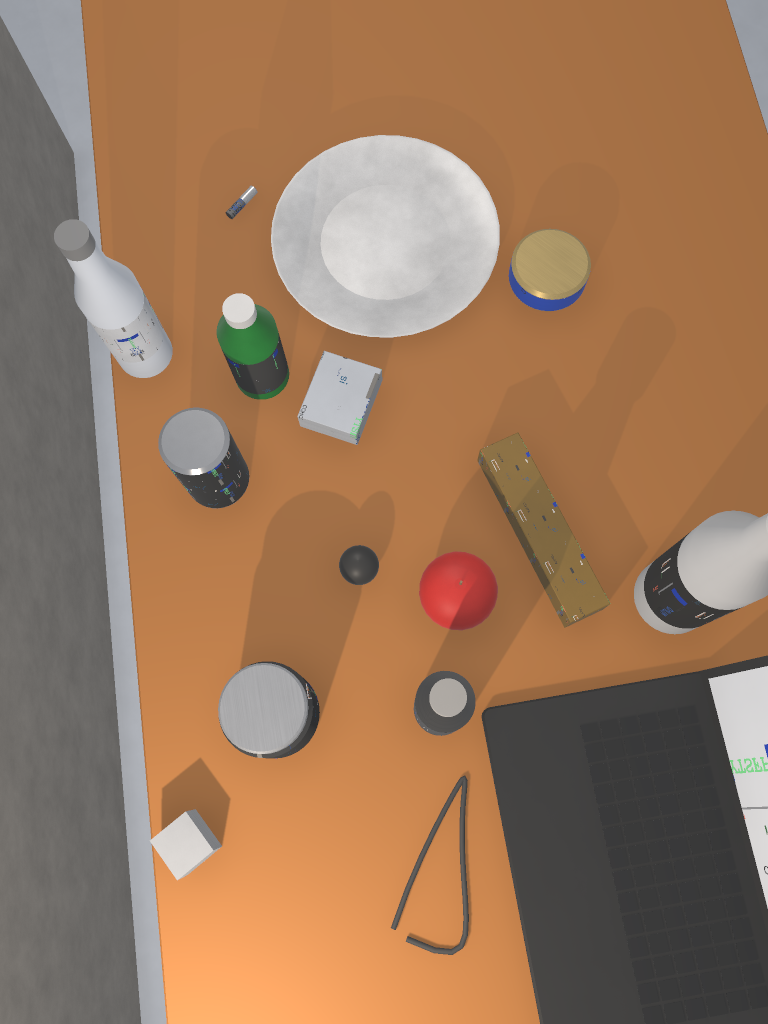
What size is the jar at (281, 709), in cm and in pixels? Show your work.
Actual size ~ 9.2 cm
Endpoints: (218, 709), (319, 709)
Size in pixels = 319 - 218 = 101 px
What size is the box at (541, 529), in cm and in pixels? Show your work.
Actual size ~ 19.5 cm
Endpoints: (495, 442), (588, 616)
Size in pixels = sqrt((588 - 495)**2 + (616 - 442)**2) = 197 px
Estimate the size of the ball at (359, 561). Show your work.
Actual size ~ 3.8 cm
Endpoints: (359, 545), (359, 584)
Size in pixels = 584 - 545 = 39 px
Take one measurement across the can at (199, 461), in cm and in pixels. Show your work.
Actual size ~ 6.4 cm
Endpoints: (177, 478), (232, 437)
Size in pixels = sqrt((232 - 177)**2 + (478 - 437)**2) = 69 px
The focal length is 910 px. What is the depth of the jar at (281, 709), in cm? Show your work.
Distance = focal length * actual size / size in pixels = 910 * 9.2 / 101 = 82.9 cm
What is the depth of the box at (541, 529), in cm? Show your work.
Distance = focal length * actual size / size in pixels = 910 * 19.5 / 197 = 90.1 cm
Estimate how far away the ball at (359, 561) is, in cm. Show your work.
Distance = focal length * actual size / size in pixels = 910 * 3.8 / 39 = 88.7 cm
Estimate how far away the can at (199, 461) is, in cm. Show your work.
Distance = focal length * actual size / size in pixels = 910 * 6.4 / 69 = 84.4 cm
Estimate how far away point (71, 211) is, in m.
1.976
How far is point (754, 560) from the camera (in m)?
0.684
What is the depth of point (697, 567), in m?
0.730
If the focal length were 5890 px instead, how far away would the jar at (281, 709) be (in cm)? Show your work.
Distance = focal length * actual size / size in pixels = 5890 * 9.2 / 101 = 536.5 cm
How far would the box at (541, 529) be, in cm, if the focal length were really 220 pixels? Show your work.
Distance = focal length * actual size / size in pixels = 220 * 19.5 / 197 = 21.8 cm
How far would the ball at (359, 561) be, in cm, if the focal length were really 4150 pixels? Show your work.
Distance = focal length * actual size / size in pixels = 4150 * 3.8 / 39 = 404.4 cm
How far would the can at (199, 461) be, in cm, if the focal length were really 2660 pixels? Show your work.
Distance = focal length * actual size / size in pixels = 2660 * 6.4 / 69 = 246.7 cm
